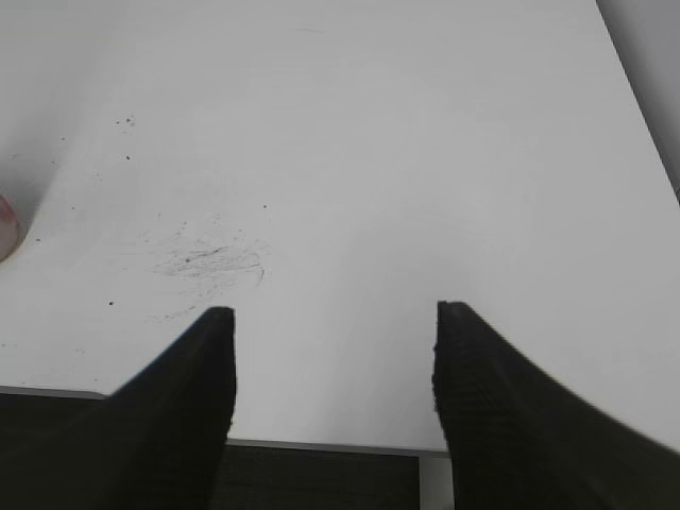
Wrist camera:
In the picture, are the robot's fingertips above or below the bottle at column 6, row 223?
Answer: below
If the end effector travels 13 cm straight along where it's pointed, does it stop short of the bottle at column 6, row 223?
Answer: yes
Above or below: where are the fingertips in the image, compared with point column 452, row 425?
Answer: above
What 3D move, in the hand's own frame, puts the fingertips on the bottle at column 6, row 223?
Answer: 24.5 cm left, then 8.3 cm down, then 27.3 cm forward
